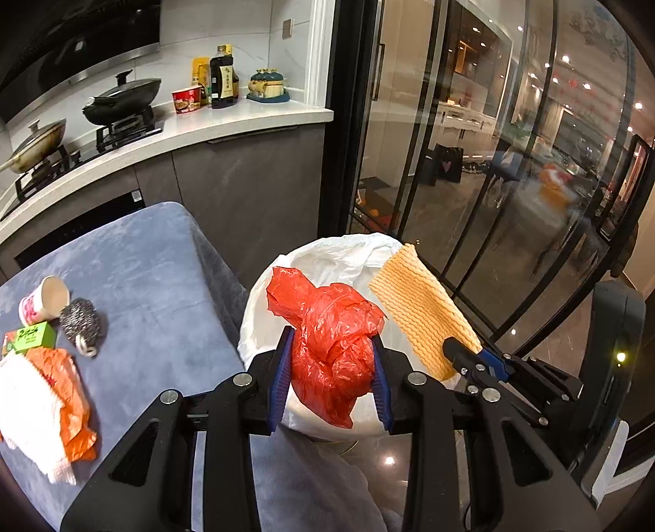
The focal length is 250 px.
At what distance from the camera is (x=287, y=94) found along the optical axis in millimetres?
847

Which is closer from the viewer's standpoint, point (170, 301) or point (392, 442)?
point (170, 301)

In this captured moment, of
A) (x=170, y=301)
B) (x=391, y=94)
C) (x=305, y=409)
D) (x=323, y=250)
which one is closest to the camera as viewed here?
(x=305, y=409)

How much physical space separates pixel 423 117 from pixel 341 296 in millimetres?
612

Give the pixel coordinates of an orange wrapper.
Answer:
(70,401)

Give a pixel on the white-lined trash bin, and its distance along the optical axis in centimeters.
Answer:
(348, 254), 34.3 centimeters

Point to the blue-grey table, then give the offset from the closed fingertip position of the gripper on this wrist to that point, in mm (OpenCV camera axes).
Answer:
(156, 295), offset (-212, 1, 126)

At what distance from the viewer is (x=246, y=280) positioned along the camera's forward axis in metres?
1.044

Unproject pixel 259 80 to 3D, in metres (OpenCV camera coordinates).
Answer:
(-0.285, -0.769, 0.805)

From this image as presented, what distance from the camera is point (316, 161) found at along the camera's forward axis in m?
0.851

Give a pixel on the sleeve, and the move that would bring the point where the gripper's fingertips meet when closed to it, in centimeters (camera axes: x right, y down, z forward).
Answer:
[422,311], offset (8.4, 0.6, 8.1)

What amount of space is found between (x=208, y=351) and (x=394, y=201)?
674mm

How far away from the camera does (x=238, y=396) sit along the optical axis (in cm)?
6.7

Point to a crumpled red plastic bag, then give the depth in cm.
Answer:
(332, 344), 9.9 cm

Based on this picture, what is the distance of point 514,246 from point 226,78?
1053 mm

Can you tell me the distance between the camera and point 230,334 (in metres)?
0.260

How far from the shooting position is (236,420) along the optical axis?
56mm

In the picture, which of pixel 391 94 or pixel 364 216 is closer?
pixel 391 94

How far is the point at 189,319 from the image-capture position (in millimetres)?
243

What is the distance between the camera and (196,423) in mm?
60

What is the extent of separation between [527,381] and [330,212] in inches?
36.60

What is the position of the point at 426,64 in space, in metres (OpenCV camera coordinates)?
(0.240, -0.496, 0.435)

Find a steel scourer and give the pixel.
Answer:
(80, 323)
